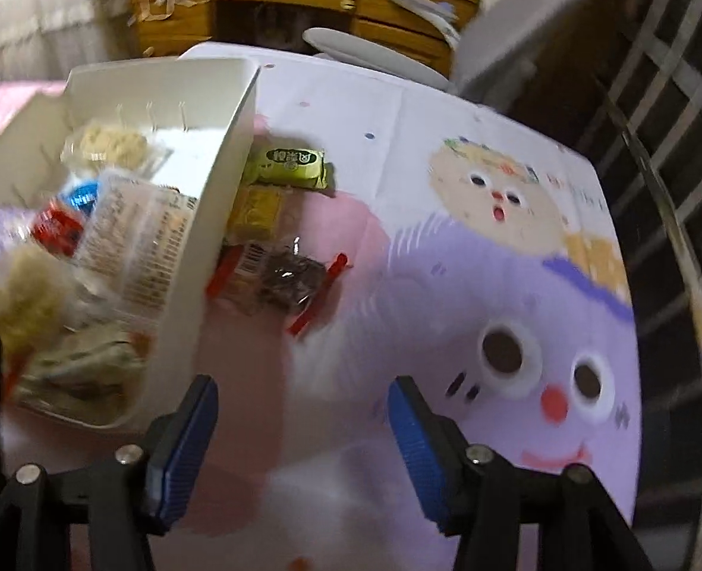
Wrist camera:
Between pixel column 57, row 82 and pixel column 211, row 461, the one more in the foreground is pixel column 211, row 461.
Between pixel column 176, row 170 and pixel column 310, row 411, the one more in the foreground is pixel column 310, row 411.
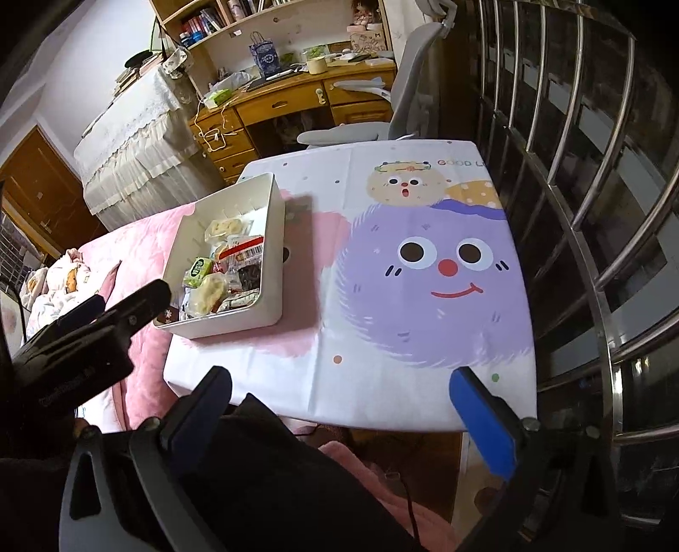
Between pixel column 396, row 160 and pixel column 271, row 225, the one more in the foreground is pixel column 271, row 225.
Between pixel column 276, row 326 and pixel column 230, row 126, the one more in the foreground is pixel column 276, row 326.
